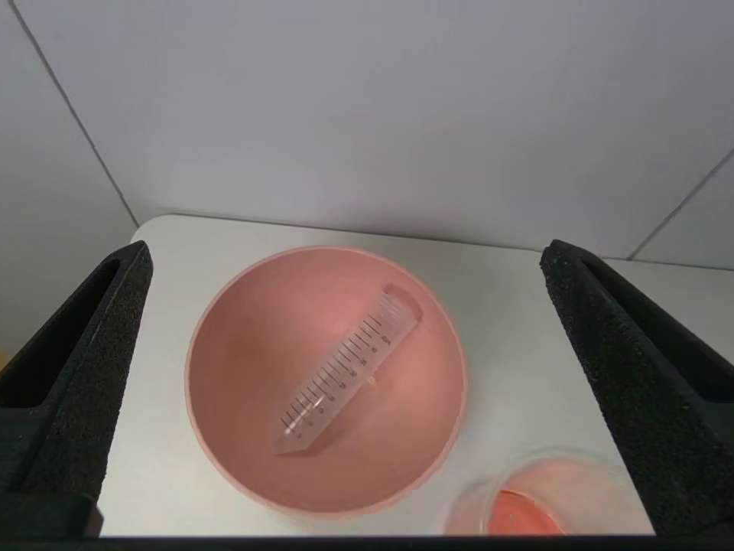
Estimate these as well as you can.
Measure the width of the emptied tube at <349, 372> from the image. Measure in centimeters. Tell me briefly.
The emptied tube at <349, 372> has a width of 2.6 centimeters.
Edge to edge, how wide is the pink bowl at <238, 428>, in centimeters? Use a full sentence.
The true width of the pink bowl at <238, 428> is 14.8 centimeters.
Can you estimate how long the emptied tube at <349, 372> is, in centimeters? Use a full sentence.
The overall length of the emptied tube at <349, 372> works out to 12.1 centimeters.
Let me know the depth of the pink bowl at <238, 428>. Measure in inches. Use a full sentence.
The estimated depth of the pink bowl at <238, 428> from the camera is 11.3 inches.
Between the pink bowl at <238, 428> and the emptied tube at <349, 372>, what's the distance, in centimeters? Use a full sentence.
The straight-line distance between the pink bowl at <238, 428> and the emptied tube at <349, 372> is 7.3 centimeters.
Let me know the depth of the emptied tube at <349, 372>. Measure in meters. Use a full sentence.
Along the camera's viewing axis, the emptied tube at <349, 372> is 0.284 meters out.
